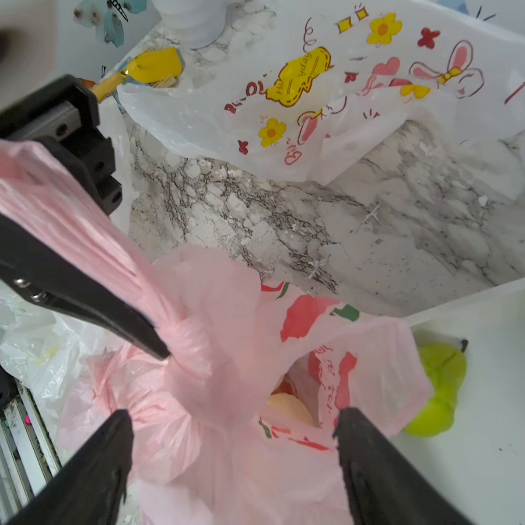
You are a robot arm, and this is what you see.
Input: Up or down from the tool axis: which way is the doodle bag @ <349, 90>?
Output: up
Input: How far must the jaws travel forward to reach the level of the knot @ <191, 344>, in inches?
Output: 0.7
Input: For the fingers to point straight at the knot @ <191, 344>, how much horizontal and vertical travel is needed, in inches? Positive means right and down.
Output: [-0.5, -0.6]
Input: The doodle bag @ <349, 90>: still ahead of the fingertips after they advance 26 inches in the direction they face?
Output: no
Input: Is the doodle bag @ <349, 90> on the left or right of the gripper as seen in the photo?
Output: right
